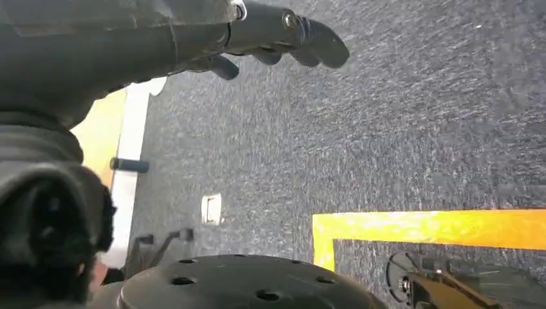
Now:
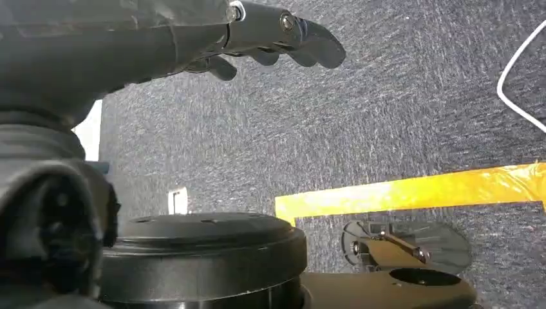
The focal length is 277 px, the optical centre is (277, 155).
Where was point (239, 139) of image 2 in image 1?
[278, 149]
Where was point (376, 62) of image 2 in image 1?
[437, 75]
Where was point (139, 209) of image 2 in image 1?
[173, 211]
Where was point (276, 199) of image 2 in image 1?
[314, 216]
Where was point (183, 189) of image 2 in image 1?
[218, 195]
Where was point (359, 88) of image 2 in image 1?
[415, 103]
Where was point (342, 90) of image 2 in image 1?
[395, 104]
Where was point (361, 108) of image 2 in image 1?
[417, 125]
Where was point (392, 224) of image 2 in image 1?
[449, 262]
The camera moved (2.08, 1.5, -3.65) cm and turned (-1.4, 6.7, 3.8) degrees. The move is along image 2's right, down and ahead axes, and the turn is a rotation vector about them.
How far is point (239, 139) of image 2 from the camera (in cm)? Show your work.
Same point in image 1: (278, 149)
Lens distortion: small
Corrected for the turn = (278, 149) rotated by (1.4, -6.7, -3.8) degrees = (245, 143)
Parallax in x = 245 - 239 = 6 px, too small to triangulate
Estimated depth ~ 77.4 cm
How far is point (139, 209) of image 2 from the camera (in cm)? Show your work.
Same point in image 1: (173, 211)
Lens distortion: small
Corrected for the turn = (173, 211) rotated by (1.4, -6.7, -3.8) degrees = (139, 215)
Parallax in y = 215 - 209 = 6 px, too small to triangulate
Estimated depth ~ 103.3 cm
